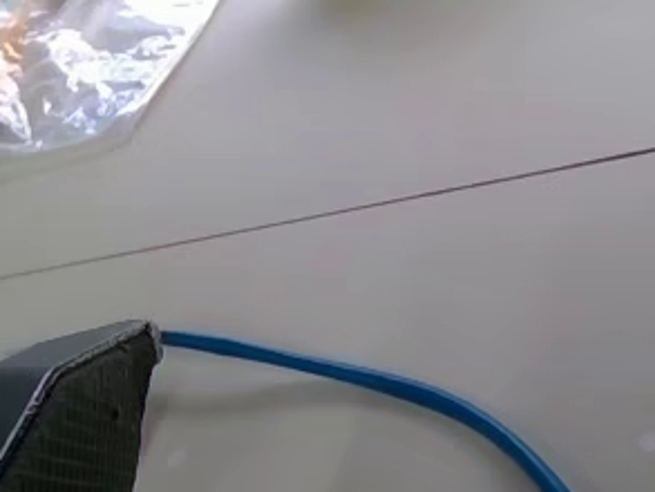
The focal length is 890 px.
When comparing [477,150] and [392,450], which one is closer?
[392,450]

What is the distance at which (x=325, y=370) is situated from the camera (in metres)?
0.209

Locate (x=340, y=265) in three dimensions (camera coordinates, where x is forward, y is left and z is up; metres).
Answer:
(0.238, -0.004, -0.005)

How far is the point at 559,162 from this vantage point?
0.748ft

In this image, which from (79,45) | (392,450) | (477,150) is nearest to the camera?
(392,450)

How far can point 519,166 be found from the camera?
0.772 feet

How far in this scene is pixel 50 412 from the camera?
7.2 cm

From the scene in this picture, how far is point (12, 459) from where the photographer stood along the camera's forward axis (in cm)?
6.6

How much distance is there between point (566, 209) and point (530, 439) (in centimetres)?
6.9

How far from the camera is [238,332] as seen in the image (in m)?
0.239

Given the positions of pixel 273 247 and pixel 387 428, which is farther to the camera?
pixel 273 247

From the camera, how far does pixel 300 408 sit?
20.4 cm

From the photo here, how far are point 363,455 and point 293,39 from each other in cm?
24.5

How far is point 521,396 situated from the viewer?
0.172 m

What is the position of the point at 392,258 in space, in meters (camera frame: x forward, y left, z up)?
(0.229, -0.017, -0.003)

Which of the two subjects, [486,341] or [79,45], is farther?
[79,45]

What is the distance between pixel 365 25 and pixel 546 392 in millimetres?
226

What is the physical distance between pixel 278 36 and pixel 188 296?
17.2 centimetres

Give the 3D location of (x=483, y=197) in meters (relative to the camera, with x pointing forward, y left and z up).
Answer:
(0.231, -0.041, 0.012)

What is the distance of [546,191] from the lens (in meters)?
0.222

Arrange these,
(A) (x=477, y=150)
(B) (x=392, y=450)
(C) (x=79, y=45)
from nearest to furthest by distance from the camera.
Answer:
(B) (x=392, y=450) → (A) (x=477, y=150) → (C) (x=79, y=45)

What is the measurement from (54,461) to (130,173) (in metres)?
0.301

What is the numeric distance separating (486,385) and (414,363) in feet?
0.067
